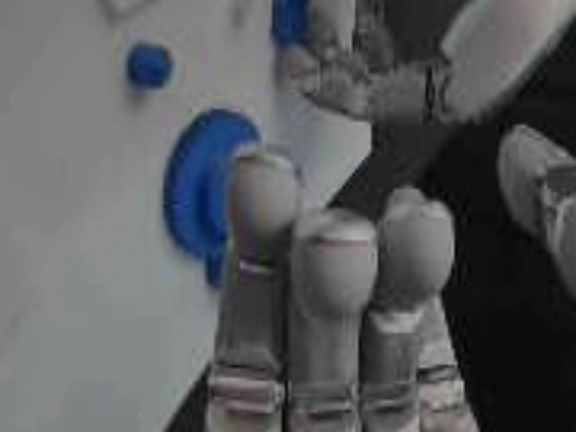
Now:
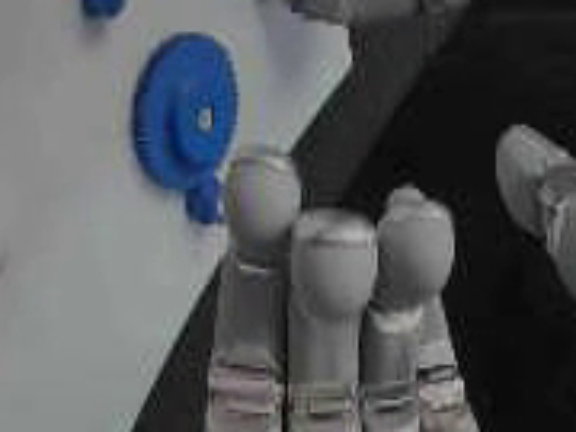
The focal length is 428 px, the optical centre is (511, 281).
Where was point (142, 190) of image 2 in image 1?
[168, 254]
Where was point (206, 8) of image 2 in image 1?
[242, 89]
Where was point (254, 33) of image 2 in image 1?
[284, 117]
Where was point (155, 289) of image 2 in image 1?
[171, 350]
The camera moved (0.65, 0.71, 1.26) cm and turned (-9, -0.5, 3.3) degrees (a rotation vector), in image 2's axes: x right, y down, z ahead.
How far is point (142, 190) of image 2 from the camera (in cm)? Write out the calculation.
Match in image 1: (168, 254)
Lens distortion: too large to triangulate
Estimated depth: about 15.1 cm
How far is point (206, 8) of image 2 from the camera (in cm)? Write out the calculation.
Match in image 1: (242, 89)
Lens distortion: too large to triangulate
Estimated depth: about 15.6 cm
